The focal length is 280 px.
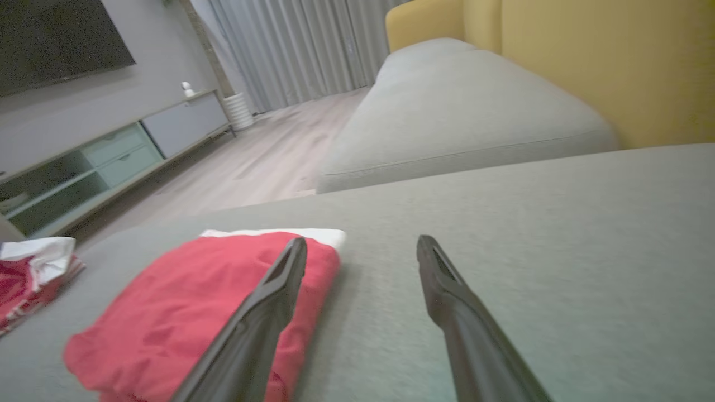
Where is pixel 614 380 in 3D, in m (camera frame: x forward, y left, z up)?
(0.125, -0.122, -0.075)

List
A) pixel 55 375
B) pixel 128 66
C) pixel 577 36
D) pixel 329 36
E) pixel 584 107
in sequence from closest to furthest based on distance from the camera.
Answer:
pixel 55 375, pixel 584 107, pixel 577 36, pixel 128 66, pixel 329 36

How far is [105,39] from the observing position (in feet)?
6.331

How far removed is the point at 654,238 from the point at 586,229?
0.131 feet

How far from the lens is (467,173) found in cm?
33.2

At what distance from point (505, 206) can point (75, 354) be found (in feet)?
1.103

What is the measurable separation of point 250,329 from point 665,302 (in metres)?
0.214

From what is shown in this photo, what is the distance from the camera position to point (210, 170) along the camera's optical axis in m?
2.084

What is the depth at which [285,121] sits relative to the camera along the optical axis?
2.876 meters

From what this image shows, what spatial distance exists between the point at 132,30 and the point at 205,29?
3.029ft

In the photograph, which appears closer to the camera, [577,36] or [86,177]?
[577,36]

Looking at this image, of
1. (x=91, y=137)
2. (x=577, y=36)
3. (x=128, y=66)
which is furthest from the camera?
(x=128, y=66)

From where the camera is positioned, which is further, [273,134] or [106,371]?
[273,134]

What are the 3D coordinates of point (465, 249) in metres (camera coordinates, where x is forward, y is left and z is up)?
(0.215, -0.084, -0.020)

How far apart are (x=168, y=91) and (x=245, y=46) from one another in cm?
135.5

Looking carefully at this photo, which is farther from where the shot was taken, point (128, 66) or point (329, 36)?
point (329, 36)

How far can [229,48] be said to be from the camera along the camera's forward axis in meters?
3.365

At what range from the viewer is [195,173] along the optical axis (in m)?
2.144

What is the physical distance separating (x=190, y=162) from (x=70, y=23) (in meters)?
1.191

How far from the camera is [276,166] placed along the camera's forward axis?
1.752m

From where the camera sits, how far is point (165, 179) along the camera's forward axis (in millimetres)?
2250

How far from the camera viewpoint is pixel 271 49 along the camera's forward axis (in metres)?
3.317

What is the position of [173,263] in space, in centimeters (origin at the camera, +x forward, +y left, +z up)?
(22.3, 15.1, -3.2)
